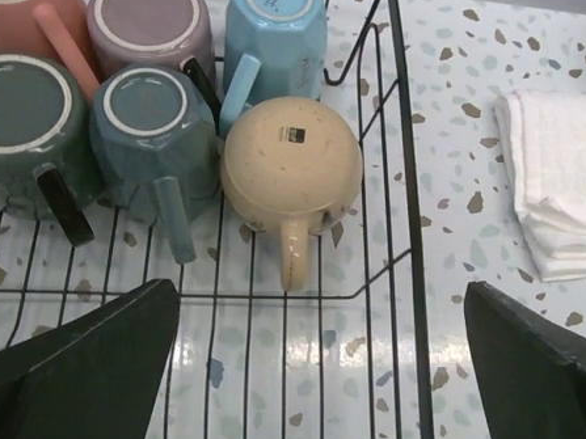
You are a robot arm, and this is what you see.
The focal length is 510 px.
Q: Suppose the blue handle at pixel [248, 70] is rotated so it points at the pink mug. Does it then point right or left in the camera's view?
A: left
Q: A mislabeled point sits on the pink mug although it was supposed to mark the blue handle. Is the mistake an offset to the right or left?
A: left
